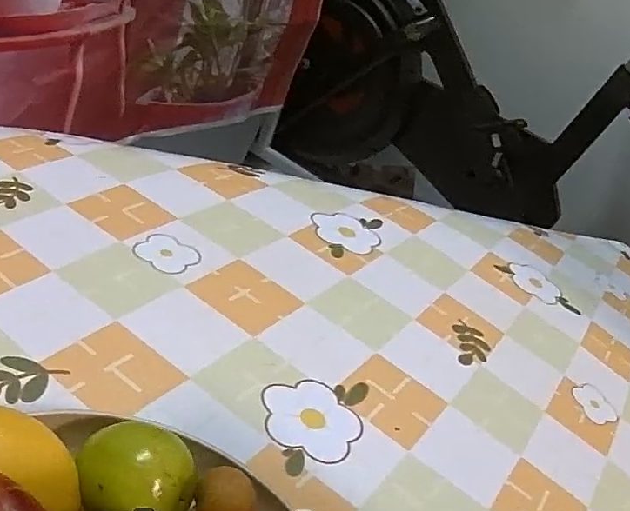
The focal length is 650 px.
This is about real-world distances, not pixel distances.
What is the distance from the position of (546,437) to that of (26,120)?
836 mm

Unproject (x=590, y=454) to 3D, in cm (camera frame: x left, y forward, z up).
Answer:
(-18.8, 39.4, -12.4)

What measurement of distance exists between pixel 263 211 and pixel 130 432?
0.925 feet

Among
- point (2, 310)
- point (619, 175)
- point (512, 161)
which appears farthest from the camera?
point (619, 175)

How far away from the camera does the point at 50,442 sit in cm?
21.7

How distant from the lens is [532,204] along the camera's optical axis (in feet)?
4.376

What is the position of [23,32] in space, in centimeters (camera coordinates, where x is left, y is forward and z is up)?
(38.8, 81.3, 32.8)

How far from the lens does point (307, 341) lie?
38.8 cm

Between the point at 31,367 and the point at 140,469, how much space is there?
0.110 metres

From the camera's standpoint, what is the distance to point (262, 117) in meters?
1.448

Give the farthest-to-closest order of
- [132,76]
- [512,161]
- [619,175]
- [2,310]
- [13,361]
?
1. [619,175]
2. [512,161]
3. [132,76]
4. [2,310]
5. [13,361]

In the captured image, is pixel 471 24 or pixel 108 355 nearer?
pixel 108 355

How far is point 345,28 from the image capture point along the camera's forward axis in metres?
1.423

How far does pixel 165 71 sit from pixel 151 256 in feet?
2.604

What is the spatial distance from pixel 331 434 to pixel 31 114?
782mm

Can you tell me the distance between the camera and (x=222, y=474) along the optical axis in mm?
249

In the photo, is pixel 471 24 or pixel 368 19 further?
pixel 471 24

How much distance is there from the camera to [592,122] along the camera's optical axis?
121.0 cm

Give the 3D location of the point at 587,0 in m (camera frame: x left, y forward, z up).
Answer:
(-0.656, 1.374, 0.624)

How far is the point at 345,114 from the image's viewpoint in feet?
4.960

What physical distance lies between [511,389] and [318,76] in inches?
47.40

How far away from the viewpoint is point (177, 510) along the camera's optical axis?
0.230 meters
